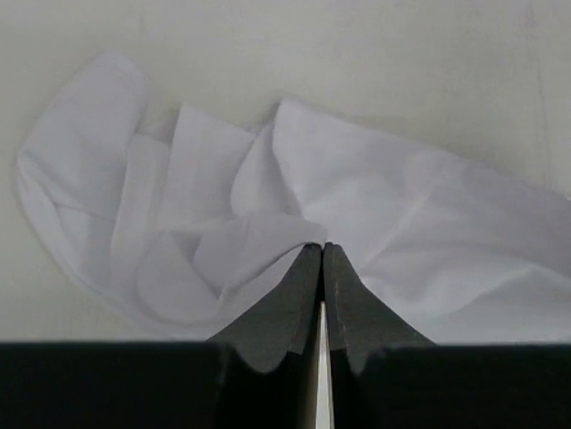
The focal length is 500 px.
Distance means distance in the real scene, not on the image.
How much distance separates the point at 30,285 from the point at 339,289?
278 millimetres

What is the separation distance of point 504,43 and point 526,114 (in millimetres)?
67

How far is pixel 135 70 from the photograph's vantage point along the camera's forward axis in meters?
0.359

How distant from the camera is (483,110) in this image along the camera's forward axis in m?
0.395

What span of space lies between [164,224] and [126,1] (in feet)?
0.555

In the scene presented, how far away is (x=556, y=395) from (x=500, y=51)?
444 mm

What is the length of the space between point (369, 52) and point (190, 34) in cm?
13.9

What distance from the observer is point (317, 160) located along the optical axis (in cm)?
35.6

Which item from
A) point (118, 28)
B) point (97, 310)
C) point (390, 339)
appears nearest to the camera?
point (390, 339)

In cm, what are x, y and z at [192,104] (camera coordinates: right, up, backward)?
(-6.6, 7.9, -36.0)

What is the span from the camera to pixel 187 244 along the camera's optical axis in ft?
1.117

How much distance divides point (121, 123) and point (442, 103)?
0.804ft

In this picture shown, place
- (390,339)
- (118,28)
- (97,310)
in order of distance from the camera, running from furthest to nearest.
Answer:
(118,28)
(97,310)
(390,339)

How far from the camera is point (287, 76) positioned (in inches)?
14.76

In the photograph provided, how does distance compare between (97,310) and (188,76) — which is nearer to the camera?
(97,310)

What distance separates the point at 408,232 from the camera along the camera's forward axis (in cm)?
33.5

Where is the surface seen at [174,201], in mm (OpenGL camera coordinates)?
(-74, 9, -344)

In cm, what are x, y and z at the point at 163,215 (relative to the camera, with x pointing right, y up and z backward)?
(-8.1, -0.1, -34.2)

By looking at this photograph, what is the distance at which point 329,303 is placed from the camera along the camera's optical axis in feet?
0.334

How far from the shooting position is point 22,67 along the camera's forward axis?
1.145 ft

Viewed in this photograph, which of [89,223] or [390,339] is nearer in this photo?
[390,339]

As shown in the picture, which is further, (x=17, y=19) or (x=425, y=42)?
(x=425, y=42)

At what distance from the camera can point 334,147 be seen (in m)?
0.360
